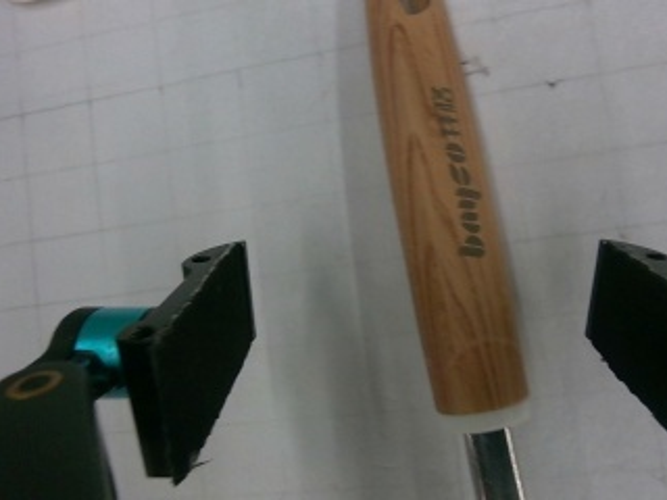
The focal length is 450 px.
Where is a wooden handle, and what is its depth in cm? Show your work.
Position in the image: (451, 234)
Edge pixels: (396, 212), (490, 193)
Span in the image = sqrt((490 - 396)^2 + (212 - 193)^2) = 96 px
True span: about 2.1 cm
Depth = focal length * true span / span in the image = 450 * 2.1 / 96 = 9.8 cm
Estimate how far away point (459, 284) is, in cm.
9.3
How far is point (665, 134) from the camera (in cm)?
11.0
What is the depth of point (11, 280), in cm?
13.6
